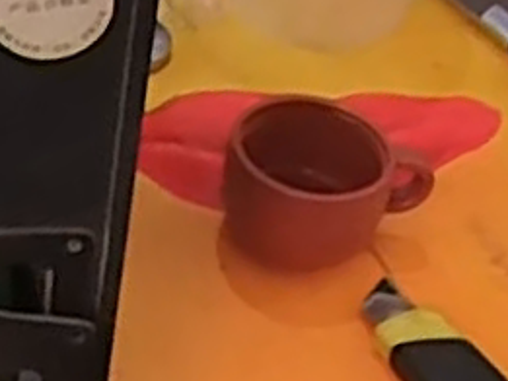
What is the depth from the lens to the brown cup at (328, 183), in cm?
48.7
